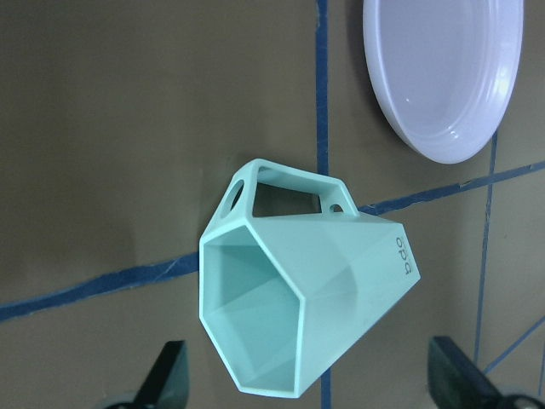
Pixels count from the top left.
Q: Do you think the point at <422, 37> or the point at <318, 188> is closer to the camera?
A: The point at <318, 188>, it seems.
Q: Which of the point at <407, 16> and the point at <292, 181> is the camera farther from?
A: It would be the point at <407, 16>.
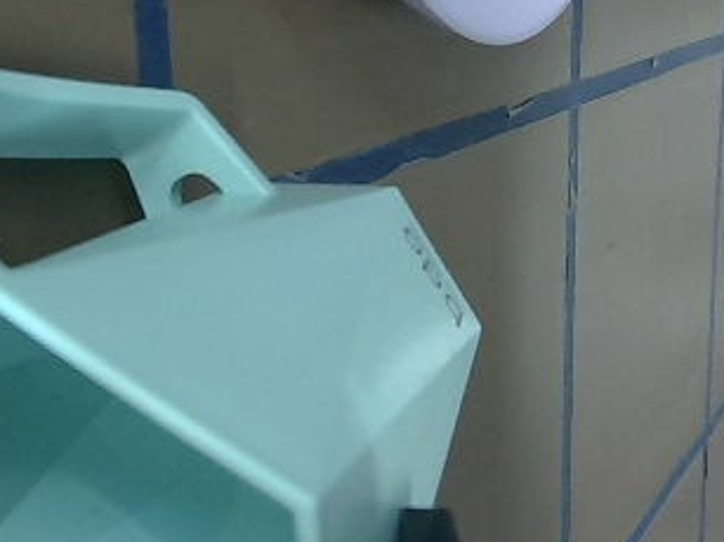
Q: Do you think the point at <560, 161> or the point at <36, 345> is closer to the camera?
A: The point at <36, 345>, it seems.
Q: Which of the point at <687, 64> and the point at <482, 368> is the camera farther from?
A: It would be the point at <687, 64>.
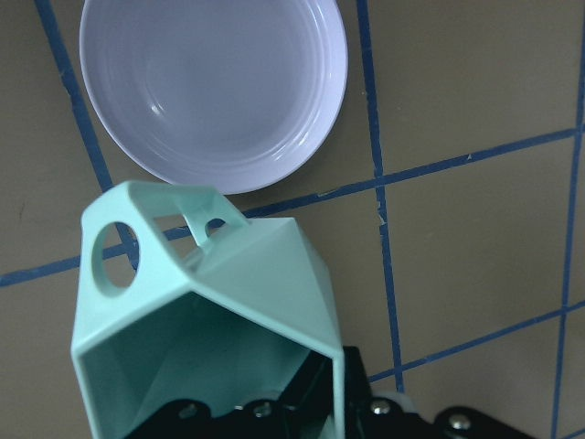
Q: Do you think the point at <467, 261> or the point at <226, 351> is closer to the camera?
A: The point at <226, 351>, it seems.
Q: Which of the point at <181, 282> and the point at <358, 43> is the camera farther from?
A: It would be the point at <358, 43>.
